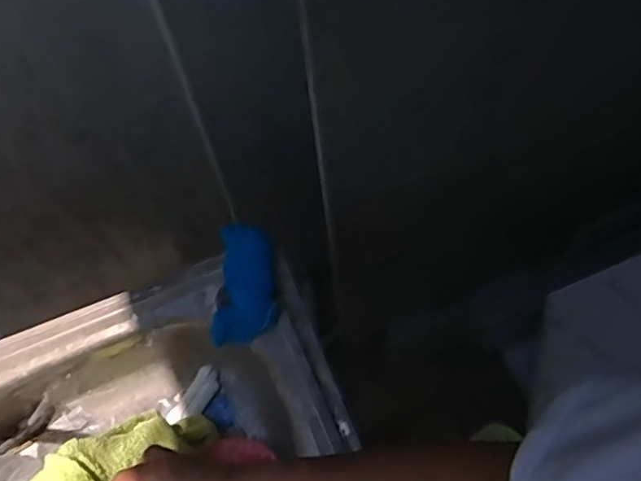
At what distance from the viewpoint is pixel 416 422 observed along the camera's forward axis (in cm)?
126.5

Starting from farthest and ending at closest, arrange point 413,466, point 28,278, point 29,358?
1. point 28,278
2. point 29,358
3. point 413,466

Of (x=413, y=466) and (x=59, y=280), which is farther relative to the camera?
(x=59, y=280)

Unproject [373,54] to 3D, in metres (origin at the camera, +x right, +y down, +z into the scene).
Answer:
(0.096, -0.333, 1.022)

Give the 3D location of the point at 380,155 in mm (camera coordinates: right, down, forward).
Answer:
(117, -164, 1109)

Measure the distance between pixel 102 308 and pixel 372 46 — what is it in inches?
25.56

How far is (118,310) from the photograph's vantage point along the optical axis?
645mm

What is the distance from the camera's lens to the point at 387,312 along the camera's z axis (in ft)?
4.054

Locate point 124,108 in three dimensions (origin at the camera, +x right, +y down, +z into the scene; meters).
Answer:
(-0.261, -0.176, 0.771)

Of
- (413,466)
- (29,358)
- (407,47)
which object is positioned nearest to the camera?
(413,466)

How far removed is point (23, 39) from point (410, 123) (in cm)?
63.6

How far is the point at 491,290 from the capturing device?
45.42 inches

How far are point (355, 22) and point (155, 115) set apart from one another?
0.418 m

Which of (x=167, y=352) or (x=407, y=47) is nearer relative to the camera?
(x=167, y=352)

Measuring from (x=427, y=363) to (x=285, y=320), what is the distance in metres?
0.693

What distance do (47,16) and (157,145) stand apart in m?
0.258

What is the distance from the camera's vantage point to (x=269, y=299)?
621 mm

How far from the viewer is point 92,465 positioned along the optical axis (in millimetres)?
480

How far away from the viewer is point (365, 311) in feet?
4.086

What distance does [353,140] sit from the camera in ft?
3.663

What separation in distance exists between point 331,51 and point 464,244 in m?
0.456

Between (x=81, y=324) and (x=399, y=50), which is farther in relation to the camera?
(x=399, y=50)

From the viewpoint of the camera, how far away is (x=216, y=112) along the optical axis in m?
0.795
